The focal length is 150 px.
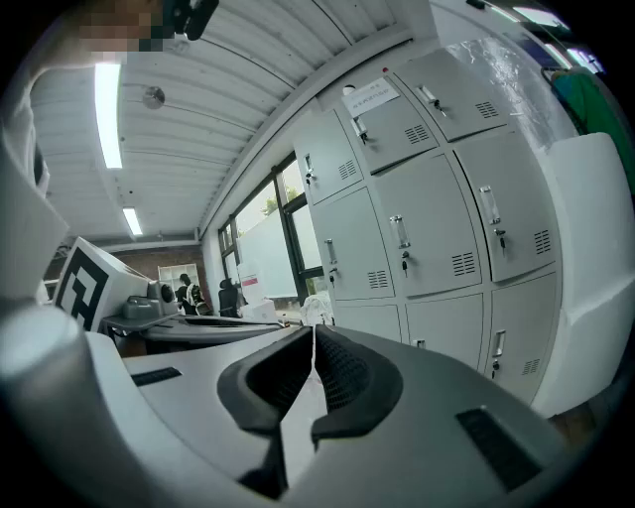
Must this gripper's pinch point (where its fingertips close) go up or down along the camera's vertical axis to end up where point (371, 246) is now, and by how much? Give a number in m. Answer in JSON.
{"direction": "up", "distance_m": 0.071}

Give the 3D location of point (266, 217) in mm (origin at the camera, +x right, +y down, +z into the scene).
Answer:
(-760, -519, 2223)

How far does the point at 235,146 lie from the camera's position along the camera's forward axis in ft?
5.418

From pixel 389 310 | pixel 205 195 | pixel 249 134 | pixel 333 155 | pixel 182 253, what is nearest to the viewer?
pixel 389 310

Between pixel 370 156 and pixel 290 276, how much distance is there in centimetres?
173.3

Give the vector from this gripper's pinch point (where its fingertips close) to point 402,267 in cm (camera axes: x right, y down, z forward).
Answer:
(30.1, 0.1, 36.0)

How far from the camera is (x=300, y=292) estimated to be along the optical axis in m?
1.773

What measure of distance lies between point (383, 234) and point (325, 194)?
1.001ft

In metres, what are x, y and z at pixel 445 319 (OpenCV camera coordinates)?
(0.432, 0.228, 0.379)

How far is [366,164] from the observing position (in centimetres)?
51.1

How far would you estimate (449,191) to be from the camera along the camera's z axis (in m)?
0.350

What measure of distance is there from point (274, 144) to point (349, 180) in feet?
5.021

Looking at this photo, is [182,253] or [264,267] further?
[182,253]

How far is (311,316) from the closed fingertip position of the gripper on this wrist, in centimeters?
154.9

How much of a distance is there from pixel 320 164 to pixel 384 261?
512 millimetres

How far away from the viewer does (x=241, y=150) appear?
5.796ft

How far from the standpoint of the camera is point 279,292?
217.3 centimetres

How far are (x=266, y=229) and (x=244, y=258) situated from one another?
0.953 meters

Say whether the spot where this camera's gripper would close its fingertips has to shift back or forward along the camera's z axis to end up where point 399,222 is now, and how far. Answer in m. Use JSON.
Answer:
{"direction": "forward", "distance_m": 0.351}

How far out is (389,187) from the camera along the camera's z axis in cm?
46.9

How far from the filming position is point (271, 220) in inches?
84.44

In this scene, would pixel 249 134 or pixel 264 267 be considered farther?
pixel 264 267

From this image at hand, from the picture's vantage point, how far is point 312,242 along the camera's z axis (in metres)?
1.702

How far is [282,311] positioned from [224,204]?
7.233 feet

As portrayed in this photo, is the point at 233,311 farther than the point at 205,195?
No

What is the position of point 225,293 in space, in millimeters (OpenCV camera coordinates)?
(-1618, 753, 2416)

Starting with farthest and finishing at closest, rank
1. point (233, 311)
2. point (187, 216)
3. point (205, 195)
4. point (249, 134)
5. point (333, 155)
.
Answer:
point (187, 216), point (205, 195), point (233, 311), point (249, 134), point (333, 155)
